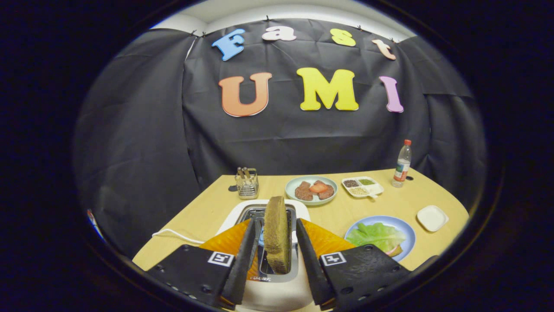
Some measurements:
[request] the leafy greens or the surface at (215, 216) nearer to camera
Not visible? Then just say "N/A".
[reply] the leafy greens
